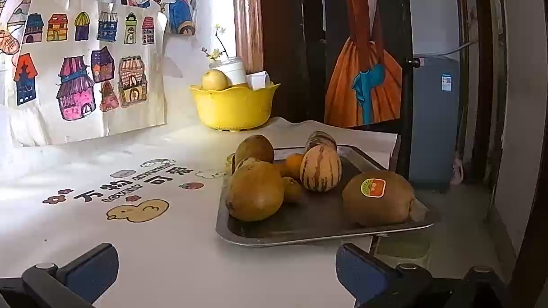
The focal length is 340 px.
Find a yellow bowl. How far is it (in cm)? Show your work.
Pixel: (236, 107)
Edge pixels: (196, 108), (271, 107)
Size in the image = sqrt((271 - 196)**2 + (108 - 107)**2) = 75 px
Physical size ~ 16.8 cm
Distance from the camera = focal length * physical size / size in the image = 340 * 16.8 / 75 = 76.2 cm
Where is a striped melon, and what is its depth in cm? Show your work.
Pixel: (322, 162)
Edge pixels: (320, 144), (320, 192)
Size in the image = 192 - 144 = 48 px
Physical size ~ 5.4 cm
Distance from the camera = focal length * physical size / size in the image = 340 * 5.4 / 48 = 38.3 cm
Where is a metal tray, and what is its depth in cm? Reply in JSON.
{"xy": [317, 217], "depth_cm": 31.8}
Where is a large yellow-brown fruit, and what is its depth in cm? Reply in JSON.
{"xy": [379, 197], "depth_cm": 25.7}
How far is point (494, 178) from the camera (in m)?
1.395
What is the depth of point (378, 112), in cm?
132.9
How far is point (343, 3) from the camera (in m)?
1.089
